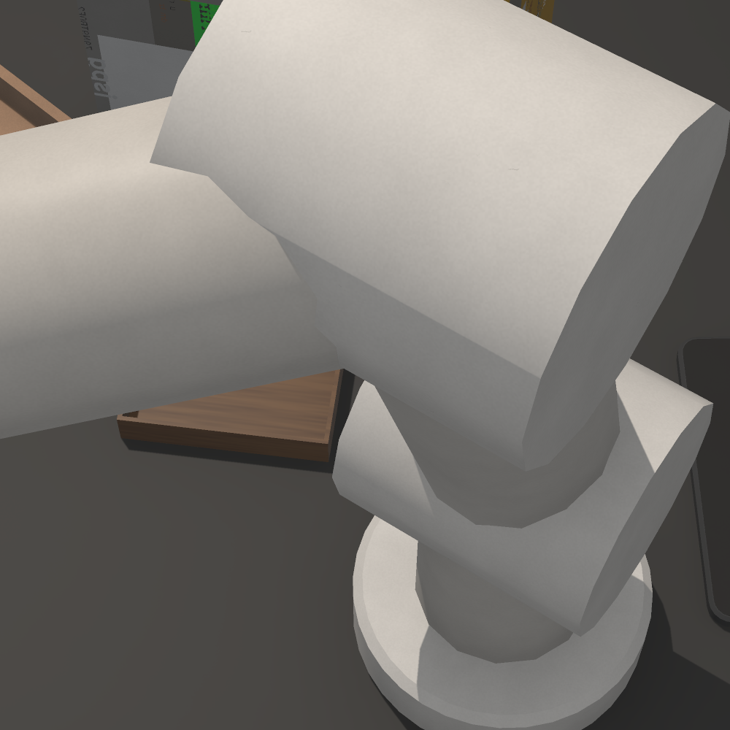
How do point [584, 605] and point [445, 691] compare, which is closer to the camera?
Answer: point [584, 605]
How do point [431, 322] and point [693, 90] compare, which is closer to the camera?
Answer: point [431, 322]
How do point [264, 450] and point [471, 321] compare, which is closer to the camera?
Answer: point [471, 321]
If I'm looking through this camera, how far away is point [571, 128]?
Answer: around 15.7 in
